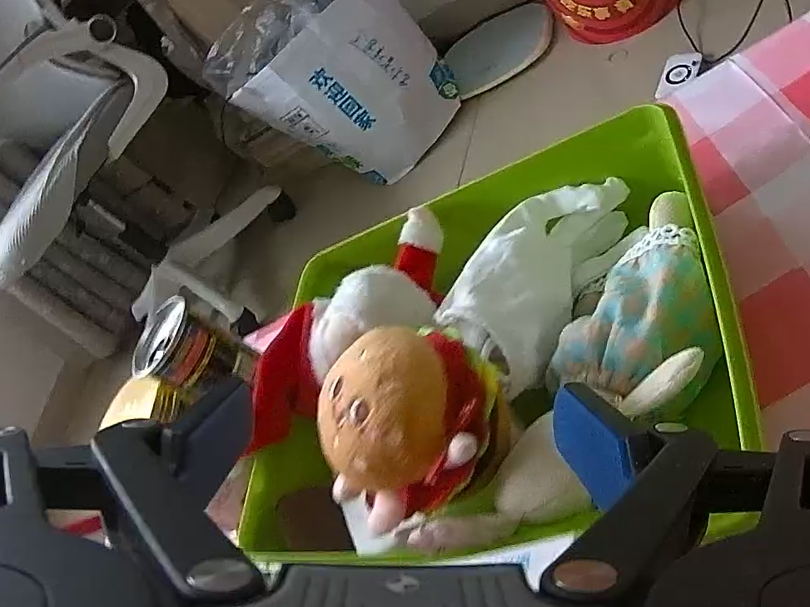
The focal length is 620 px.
**I'm wondering whether the plush hamburger toy located at (412, 407) is less wide than 100 millimetres.
A. No
B. Yes**
B

**Range to the plush hamburger toy located at (412, 407)?
A. 139 millimetres
B. 213 millimetres**
B

**What is the depth value of the green bin?
A. 298 millimetres
B. 183 millimetres**
A

**Give me the direct distance from the green bin located at (638, 145) to the plush hamburger toy located at (412, 407).
A. 112 millimetres
B. 289 millimetres
C. 463 millimetres
D. 180 millimetres**
D

